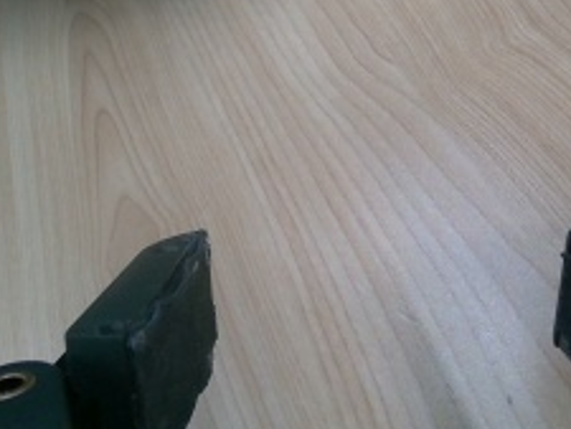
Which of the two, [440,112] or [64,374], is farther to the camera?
[440,112]

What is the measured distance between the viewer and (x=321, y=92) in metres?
0.24

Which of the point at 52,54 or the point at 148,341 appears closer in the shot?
the point at 148,341

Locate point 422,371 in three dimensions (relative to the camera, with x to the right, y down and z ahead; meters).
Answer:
(0.042, 0.048, 0.164)

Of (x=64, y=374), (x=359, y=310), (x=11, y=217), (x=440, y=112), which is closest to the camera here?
(x=64, y=374)

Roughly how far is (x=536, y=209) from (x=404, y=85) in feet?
0.27

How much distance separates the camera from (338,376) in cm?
17.0

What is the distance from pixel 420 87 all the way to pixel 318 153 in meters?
0.05

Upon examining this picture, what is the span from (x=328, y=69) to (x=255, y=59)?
39 millimetres

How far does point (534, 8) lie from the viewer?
243mm

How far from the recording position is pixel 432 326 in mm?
171

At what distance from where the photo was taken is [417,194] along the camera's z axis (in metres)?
0.20

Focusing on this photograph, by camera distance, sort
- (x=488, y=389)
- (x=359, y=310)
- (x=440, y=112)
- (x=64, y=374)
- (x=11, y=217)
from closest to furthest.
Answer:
(x=64, y=374)
(x=488, y=389)
(x=359, y=310)
(x=440, y=112)
(x=11, y=217)

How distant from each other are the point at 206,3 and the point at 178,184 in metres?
0.12

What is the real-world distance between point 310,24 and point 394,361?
17.5cm

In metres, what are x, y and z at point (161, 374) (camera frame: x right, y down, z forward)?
(-0.017, 0.022, 0.077)

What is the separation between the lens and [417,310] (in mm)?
175

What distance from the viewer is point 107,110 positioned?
273 mm

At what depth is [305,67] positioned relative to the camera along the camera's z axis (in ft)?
0.84

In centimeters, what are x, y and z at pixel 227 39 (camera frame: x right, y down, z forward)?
(-2.8, -8.7, 28.2)

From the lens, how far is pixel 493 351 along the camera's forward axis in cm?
16.1

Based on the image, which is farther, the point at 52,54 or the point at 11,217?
the point at 52,54

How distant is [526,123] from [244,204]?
0.11m
